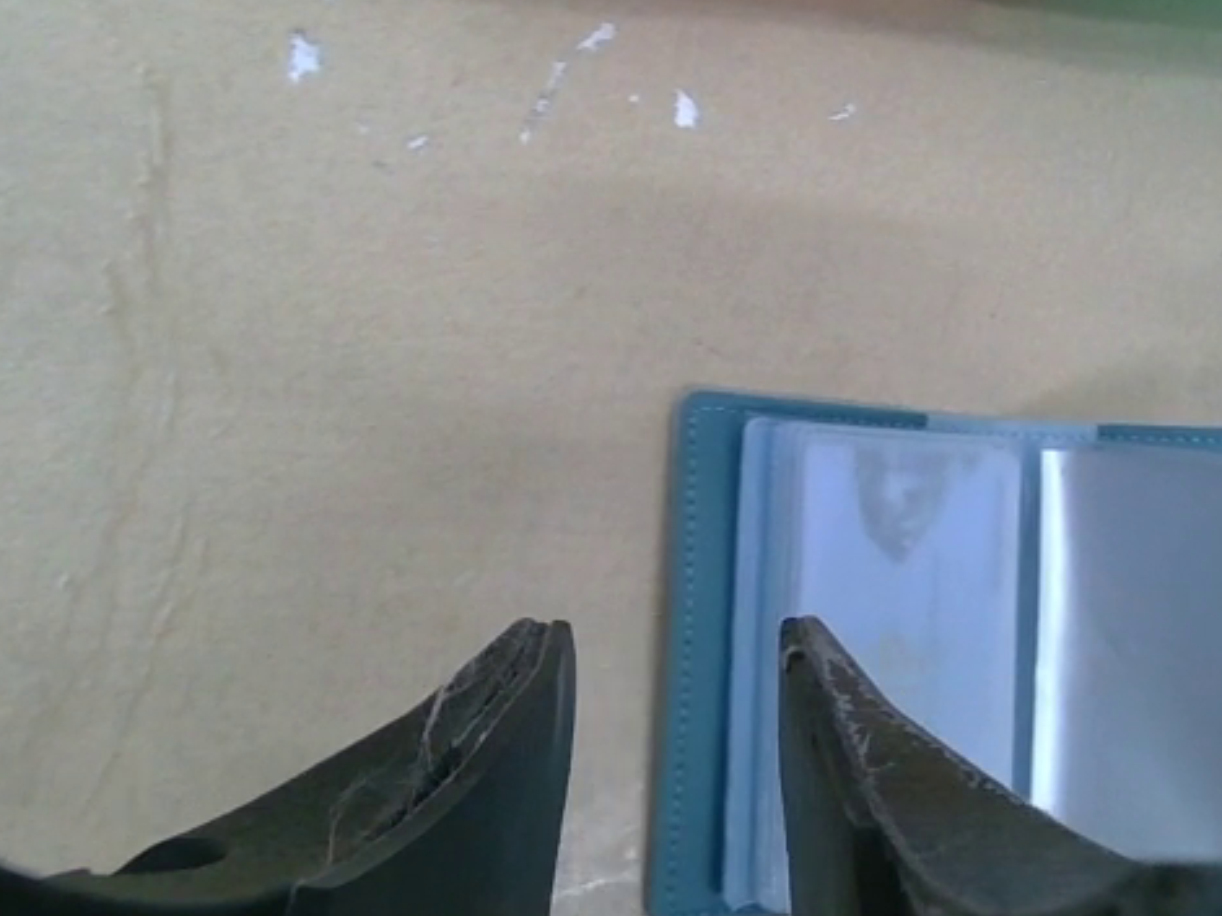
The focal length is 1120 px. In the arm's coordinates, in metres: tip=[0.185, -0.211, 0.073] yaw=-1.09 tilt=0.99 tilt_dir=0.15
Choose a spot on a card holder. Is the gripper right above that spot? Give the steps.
Card holder: pixel (1028, 642)
Where the gripper would land: (533, 617)
Error right in the picture ≈ 0.105 m
Error up in the picture ≈ -0.008 m
Picture right, in the arm's axes = (cos(yaw), sin(yaw)) = (cos(-1.09), sin(-1.09)) = (0.462, -0.887)
Picture up, in the arm's axes = (-sin(yaw), cos(yaw)) = (0.887, 0.462)
Move = error right · picture right + error up · picture up = 0.105 · (0.462, -0.887) + (-0.008) · (0.887, 0.462) = (0.041, -0.097) m
Goal = tip + move = (0.185, -0.211) + (0.041, -0.097) = (0.226, -0.308) m
Length of the move = √(0.041² + (-0.097)²) = 0.105 m
Lined up (within 0.02 m)? 0.105 ≥ 0.02, so no
